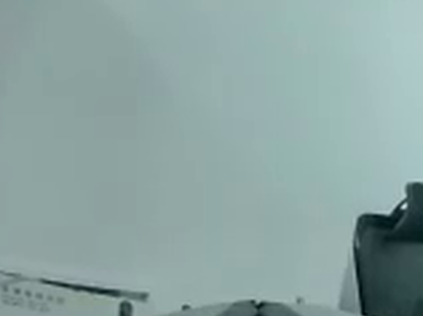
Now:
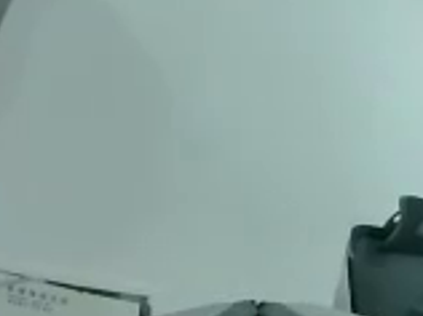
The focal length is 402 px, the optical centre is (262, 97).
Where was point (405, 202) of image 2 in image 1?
[412, 189]
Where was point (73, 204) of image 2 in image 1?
[66, 201]
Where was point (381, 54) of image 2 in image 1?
[381, 38]
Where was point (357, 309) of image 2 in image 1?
[363, 301]
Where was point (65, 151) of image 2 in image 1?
[56, 146]
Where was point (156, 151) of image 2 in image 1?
[150, 143]
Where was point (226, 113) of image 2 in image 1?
[222, 102]
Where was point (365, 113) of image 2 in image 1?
[367, 99]
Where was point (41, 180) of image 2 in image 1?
[32, 177]
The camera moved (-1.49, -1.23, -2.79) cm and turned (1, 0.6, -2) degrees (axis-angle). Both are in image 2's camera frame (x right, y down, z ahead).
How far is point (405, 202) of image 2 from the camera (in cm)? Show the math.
Same point in image 1: (412, 189)
Lens distortion: too large to triangulate
Estimated depth ≈ 107.1 cm
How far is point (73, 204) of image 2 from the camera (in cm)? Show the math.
Same point in image 1: (66, 201)
Lens distortion: too large to triangulate
Estimated depth ≈ 64.8 cm
